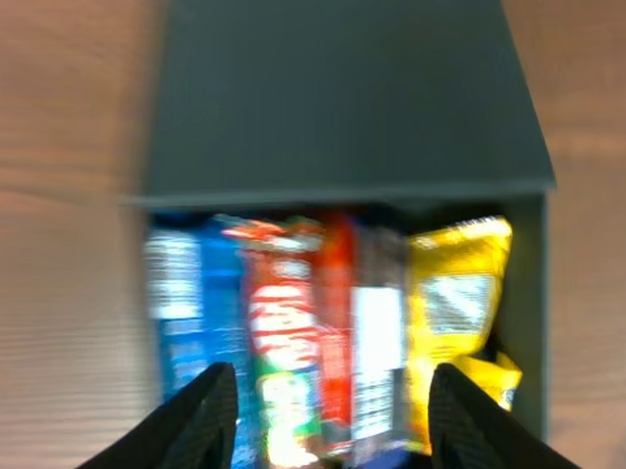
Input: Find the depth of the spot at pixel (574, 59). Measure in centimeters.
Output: 26.8
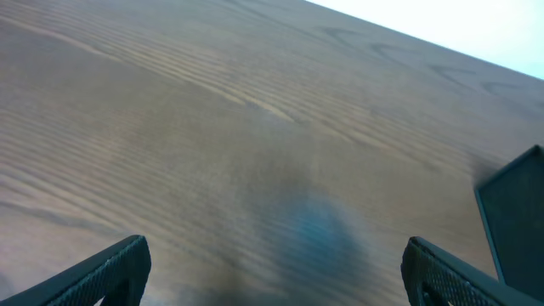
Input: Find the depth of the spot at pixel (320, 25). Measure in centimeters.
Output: 49.7
